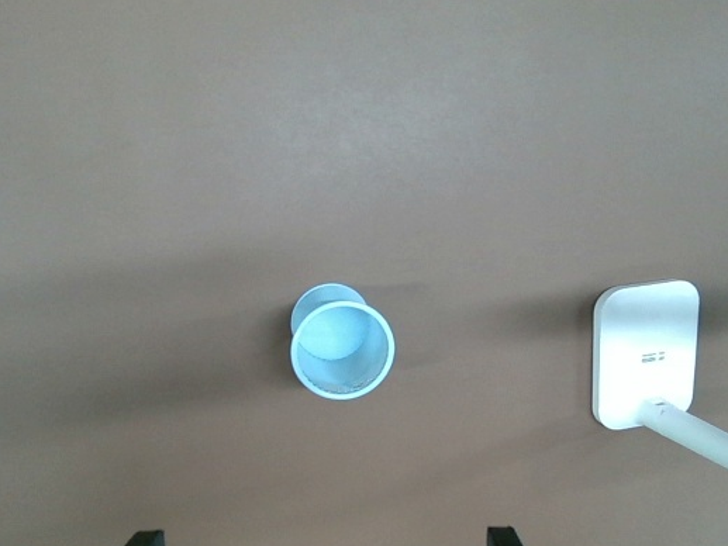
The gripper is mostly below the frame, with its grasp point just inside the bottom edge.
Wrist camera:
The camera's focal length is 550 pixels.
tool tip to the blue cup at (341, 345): 401 mm
